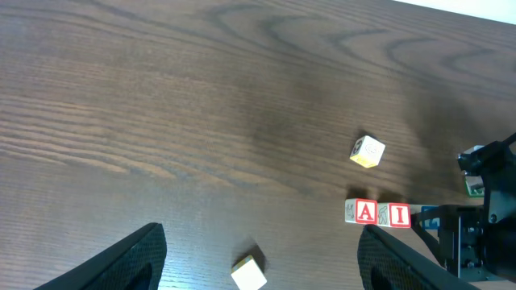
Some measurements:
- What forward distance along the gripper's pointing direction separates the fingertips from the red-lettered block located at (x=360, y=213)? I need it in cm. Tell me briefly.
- I'd say 18.4 centimetres.
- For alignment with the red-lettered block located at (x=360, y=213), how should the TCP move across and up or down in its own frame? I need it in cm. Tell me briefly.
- Move the gripper 12.6 centimetres right and 14.8 centimetres down.
